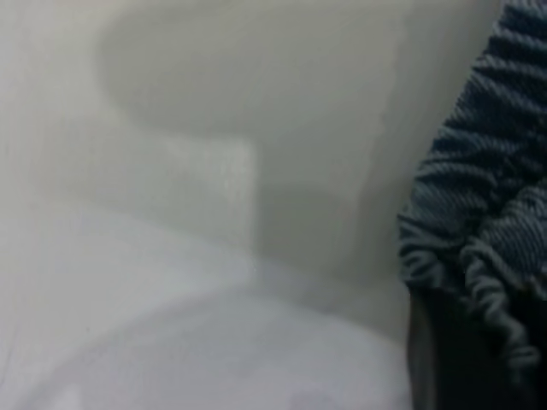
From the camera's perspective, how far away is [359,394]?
13.7 cm

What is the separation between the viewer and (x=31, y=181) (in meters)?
0.124

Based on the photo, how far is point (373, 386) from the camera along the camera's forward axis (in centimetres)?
13.7

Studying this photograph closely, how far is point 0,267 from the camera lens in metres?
0.126

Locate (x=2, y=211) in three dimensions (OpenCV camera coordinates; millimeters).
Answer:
(-65, 0, 124)

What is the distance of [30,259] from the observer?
0.415ft

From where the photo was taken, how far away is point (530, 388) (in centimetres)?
9.9

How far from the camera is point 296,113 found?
0.411 feet

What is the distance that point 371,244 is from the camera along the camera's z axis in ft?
0.432

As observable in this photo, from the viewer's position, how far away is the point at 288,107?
0.410 feet
